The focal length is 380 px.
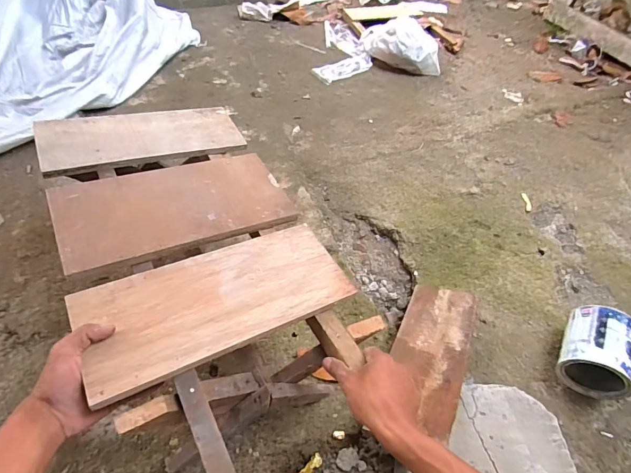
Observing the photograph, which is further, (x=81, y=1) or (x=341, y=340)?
(x=81, y=1)

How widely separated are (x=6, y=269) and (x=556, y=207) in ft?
4.233

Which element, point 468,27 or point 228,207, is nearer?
point 228,207

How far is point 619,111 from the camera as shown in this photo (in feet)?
4.464

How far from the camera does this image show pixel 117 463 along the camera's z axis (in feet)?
1.821

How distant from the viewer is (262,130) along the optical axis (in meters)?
1.111

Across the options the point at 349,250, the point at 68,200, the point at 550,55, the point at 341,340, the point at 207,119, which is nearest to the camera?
the point at 341,340

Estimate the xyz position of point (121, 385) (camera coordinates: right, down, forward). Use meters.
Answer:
(-0.211, 0.162, 0.407)

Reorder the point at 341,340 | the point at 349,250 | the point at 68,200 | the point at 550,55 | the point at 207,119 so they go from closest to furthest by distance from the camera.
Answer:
1. the point at 341,340
2. the point at 68,200
3. the point at 207,119
4. the point at 349,250
5. the point at 550,55

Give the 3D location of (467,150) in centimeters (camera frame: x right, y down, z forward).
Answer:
(44.0, -25.0, 113.5)

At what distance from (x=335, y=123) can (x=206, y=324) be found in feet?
2.791

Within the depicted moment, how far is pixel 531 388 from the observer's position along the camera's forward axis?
71.5 cm

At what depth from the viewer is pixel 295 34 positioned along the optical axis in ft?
5.071

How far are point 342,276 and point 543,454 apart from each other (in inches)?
15.67

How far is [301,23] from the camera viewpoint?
5.288 feet

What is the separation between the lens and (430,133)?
3.863 feet

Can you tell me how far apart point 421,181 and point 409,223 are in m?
0.160

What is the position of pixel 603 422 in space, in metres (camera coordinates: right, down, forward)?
(0.509, 0.331, 0.688)

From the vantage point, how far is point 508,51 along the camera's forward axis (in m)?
1.622

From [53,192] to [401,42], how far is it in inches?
47.61

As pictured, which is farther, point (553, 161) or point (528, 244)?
point (553, 161)

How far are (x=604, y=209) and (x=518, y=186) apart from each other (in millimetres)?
220

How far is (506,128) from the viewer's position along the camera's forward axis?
3.991 feet
